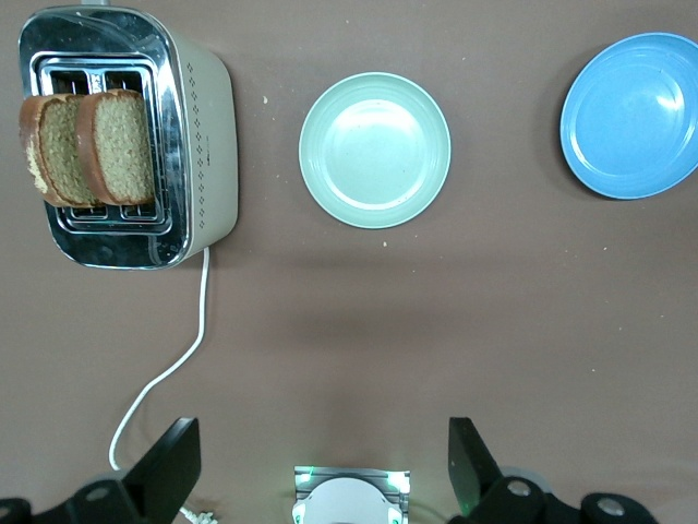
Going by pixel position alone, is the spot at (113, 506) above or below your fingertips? The spot at (113, 506) appears below the fingertips in the picture.
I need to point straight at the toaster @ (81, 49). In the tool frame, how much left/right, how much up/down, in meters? Shift 0.239 m to the left and 0.241 m up.
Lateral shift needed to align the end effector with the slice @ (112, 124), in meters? From here, 0.209 m to the left.
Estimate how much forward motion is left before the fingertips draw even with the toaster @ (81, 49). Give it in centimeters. About 24.1 cm.
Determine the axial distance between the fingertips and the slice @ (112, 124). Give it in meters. Roughly 0.235 m.
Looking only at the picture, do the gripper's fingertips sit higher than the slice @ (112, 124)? No.
